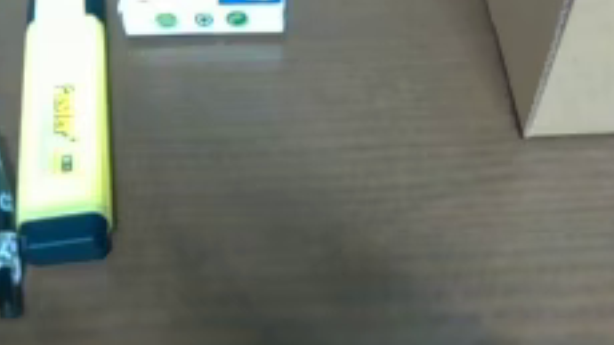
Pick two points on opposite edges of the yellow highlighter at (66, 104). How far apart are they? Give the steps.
True size: about 2.5 cm
Opposite edges: (22, 104), (108, 104)
Size in pixels = 108 - 22 = 86 px
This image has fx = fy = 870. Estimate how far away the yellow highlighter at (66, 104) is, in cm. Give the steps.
Depth = focal length * true size / size in pixels = 870 * 2.5 / 86 = 25.3 cm
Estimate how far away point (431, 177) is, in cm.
25.1
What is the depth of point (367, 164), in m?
0.254
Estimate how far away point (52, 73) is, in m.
0.259
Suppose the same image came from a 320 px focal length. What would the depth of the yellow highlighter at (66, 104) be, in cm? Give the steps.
Depth = focal length * true size / size in pixels = 320 * 2.5 / 86 = 9.3 cm
